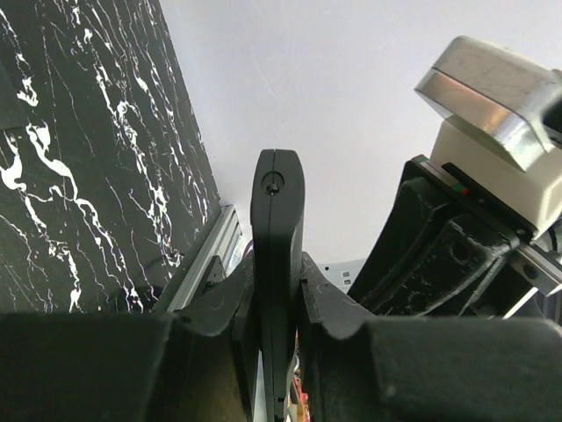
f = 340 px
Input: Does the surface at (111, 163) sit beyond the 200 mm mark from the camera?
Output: Yes.
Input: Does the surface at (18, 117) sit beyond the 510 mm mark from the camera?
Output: No.
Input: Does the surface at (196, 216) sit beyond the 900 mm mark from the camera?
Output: No.
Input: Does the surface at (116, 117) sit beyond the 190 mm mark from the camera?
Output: Yes.
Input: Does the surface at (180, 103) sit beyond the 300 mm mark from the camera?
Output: Yes.
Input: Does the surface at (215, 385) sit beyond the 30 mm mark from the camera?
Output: Yes.
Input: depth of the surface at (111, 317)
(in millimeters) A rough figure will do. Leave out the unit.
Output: 34
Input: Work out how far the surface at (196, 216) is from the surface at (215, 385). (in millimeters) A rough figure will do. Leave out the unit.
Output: 516
